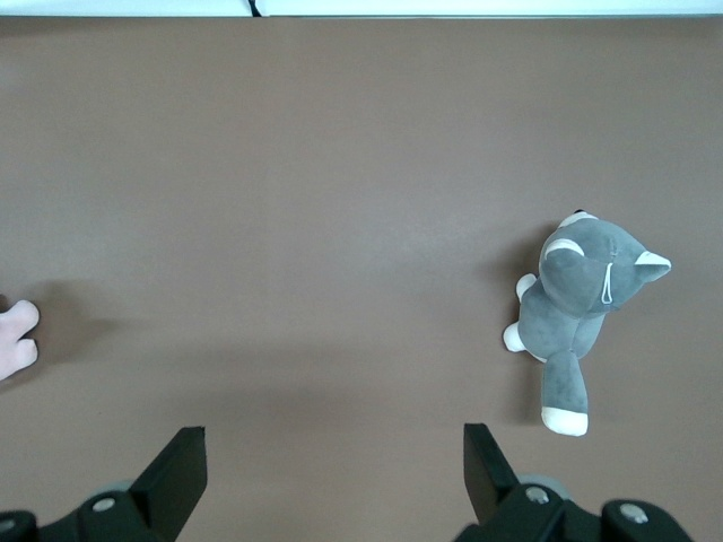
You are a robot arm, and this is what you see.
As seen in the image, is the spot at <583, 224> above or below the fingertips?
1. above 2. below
1
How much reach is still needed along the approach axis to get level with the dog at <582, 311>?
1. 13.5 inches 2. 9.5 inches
1
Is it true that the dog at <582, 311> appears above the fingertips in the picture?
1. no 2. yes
2
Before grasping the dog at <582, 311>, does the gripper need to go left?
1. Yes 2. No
2
